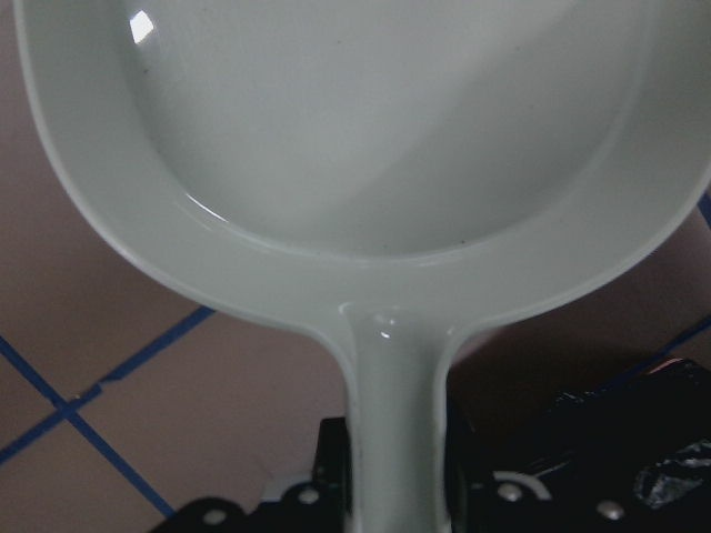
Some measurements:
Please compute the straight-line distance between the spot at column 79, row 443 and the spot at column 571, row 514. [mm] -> 408mm
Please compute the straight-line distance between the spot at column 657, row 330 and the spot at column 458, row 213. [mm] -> 282mm
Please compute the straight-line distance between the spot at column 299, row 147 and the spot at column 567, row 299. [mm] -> 113mm
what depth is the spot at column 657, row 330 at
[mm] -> 395mm
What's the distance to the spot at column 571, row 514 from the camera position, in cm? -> 11.3cm
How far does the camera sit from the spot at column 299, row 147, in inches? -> 7.9in
